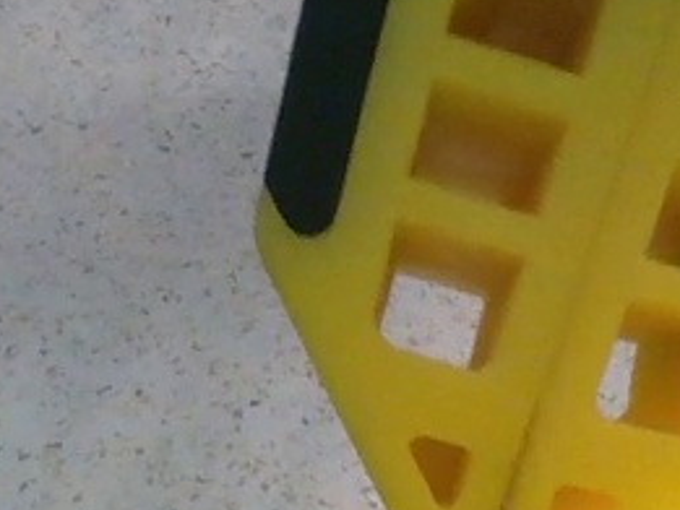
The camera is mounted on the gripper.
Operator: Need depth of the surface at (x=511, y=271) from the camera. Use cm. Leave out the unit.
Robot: 7.8
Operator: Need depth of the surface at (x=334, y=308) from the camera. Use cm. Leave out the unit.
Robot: 7.9
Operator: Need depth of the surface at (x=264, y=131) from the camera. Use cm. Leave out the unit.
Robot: 39.0
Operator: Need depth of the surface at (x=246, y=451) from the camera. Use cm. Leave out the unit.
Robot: 28.9
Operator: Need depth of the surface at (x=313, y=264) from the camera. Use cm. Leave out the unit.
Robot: 7.8
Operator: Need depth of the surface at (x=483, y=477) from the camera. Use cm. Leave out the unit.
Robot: 8.0
